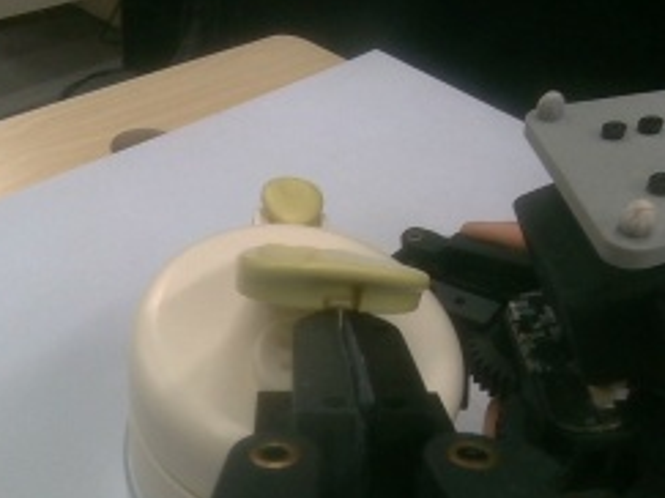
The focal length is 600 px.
### Work out how long the pale yellow crank handle @ (332, 274) is. Answer in a sentence.
I'd say 32 millimetres.

### how far away is the small yellow knob @ (294, 201) from the camera in this shot
Tell me briefly.
Looks like 172 millimetres.

